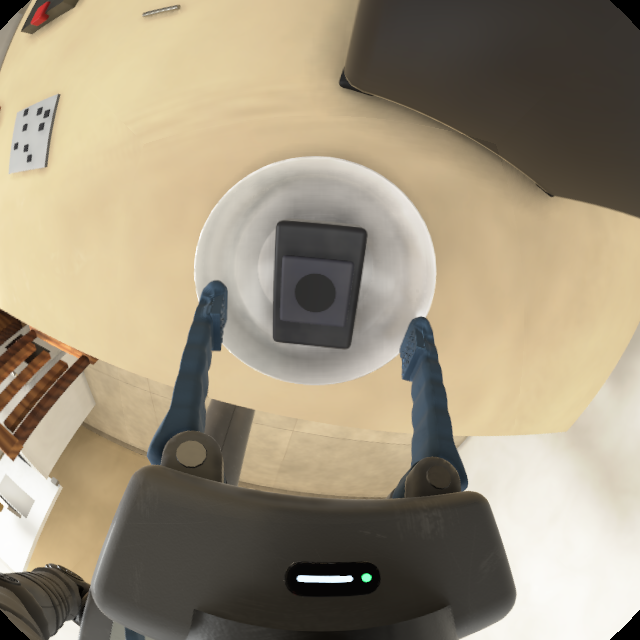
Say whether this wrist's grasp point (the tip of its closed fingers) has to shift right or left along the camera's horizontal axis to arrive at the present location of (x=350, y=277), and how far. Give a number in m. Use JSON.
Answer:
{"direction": "right", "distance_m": 0.027}

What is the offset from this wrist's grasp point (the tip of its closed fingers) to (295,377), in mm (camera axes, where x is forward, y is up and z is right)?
(108, -65, -26)

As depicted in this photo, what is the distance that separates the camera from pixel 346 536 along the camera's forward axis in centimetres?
4.2

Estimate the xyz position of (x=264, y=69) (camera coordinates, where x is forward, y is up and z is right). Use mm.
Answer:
(173, 256, -57)

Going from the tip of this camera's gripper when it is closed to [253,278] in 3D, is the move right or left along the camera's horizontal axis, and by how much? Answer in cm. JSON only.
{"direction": "left", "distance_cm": 7.2}

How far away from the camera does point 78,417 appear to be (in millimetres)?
1327

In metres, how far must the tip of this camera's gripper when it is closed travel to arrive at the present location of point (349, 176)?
0.13

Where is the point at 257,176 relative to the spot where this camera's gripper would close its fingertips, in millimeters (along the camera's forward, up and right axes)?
(9, 116, -50)

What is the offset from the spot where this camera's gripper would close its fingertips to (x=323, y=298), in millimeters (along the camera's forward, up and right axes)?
(50, 17, 4)

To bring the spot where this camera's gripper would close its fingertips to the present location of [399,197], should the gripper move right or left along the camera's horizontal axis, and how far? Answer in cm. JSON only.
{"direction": "right", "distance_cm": 6.8}

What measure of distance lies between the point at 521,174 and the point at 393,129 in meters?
0.17

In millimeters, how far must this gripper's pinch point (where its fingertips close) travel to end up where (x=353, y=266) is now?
65

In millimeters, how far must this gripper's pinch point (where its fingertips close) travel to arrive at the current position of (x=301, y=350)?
135

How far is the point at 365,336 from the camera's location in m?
0.30

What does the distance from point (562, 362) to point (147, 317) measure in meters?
0.73

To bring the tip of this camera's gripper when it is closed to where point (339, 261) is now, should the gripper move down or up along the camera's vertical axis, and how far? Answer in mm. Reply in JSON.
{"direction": "up", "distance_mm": 48}

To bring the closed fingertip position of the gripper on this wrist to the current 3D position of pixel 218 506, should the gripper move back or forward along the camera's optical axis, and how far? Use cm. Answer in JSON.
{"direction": "back", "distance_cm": 13.4}

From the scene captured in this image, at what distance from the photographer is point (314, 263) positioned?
0.21 metres

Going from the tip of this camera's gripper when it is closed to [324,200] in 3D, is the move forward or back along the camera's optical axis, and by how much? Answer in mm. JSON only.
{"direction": "forward", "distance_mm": 57}

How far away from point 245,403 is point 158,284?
0.717 feet
